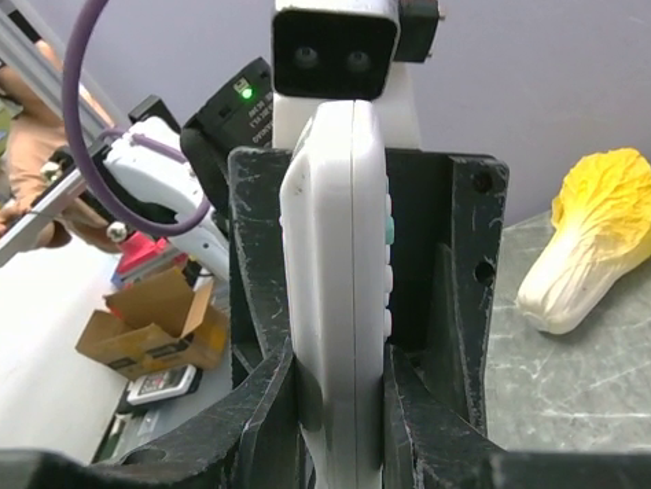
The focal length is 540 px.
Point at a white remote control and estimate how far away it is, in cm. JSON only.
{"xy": [337, 221], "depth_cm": 10.3}
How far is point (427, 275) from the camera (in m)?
0.209
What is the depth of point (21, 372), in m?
1.984
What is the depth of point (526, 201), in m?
0.772
